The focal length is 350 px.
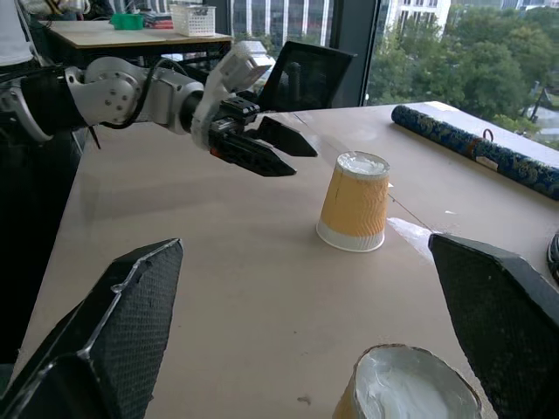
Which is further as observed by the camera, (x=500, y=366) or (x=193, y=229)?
(x=193, y=229)

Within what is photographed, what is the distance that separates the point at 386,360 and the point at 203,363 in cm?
13.8

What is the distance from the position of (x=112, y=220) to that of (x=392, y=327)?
310 mm

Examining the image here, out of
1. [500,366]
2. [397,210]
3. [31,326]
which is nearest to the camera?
[500,366]

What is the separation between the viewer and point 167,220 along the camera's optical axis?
0.389 meters

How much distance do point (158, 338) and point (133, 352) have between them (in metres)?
0.012

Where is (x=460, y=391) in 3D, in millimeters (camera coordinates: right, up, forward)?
(84, -82, 154)

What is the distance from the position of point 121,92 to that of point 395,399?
0.345 m

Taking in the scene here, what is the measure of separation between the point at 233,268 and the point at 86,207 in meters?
0.209

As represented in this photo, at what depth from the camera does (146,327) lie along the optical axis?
75mm

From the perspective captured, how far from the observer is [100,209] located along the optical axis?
15.81 inches

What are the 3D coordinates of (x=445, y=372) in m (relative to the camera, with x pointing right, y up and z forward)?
(0.080, -0.077, 0.160)

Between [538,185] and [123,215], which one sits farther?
[538,185]

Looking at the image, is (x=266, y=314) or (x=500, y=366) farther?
(x=266, y=314)

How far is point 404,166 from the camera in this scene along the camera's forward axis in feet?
1.754

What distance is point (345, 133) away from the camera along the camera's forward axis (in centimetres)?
64.2

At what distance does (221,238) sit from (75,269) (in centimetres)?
14.1

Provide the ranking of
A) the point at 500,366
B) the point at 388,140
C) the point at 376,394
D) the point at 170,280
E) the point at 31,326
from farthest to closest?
the point at 388,140 → the point at 31,326 → the point at 376,394 → the point at 170,280 → the point at 500,366

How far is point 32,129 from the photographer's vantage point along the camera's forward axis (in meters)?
0.338

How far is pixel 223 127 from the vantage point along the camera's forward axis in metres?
0.339

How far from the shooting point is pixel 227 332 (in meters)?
0.268

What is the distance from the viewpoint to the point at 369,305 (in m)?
0.295

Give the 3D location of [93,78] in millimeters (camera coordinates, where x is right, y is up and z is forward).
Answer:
(-182, 131, 340)
